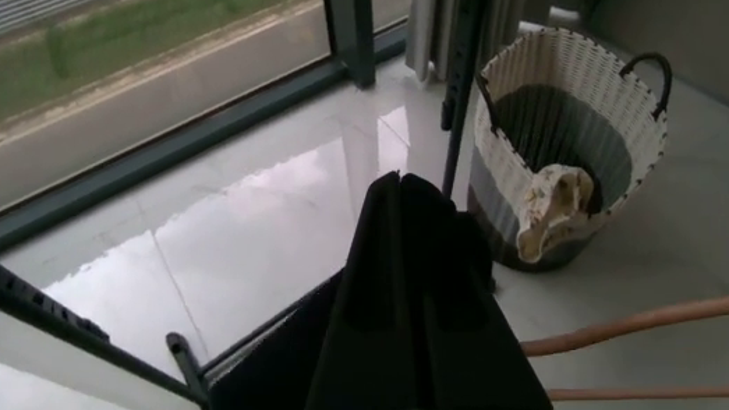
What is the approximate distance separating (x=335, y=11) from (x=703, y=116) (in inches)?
48.75

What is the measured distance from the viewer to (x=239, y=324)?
1138mm

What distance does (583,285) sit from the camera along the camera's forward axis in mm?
1171

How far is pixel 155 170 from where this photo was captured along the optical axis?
138.9cm

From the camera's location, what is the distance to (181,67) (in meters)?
1.30

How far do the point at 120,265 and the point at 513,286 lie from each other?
105.6 centimetres

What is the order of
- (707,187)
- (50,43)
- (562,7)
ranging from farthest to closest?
(562,7)
(707,187)
(50,43)

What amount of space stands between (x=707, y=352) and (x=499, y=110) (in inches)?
29.60

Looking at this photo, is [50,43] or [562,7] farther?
[562,7]

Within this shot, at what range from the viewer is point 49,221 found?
1291mm

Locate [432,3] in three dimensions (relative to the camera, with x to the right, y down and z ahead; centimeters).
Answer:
(20.2, -60.2, 135.0)

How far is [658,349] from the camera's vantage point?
1079 mm

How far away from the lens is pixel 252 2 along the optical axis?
129.6 cm

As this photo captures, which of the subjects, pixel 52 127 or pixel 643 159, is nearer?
pixel 643 159

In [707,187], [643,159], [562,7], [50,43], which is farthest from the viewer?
[562,7]

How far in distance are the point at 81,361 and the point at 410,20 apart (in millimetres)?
1339

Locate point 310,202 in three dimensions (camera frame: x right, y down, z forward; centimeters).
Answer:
(-16.1, -0.6, 133.4)

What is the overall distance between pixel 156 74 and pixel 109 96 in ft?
0.46

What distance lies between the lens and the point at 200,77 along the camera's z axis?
135.8 centimetres

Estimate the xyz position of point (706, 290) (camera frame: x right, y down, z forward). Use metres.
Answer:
(0.859, 0.216, 1.146)

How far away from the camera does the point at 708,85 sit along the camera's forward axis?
1.50 metres

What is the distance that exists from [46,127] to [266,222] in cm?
63.5
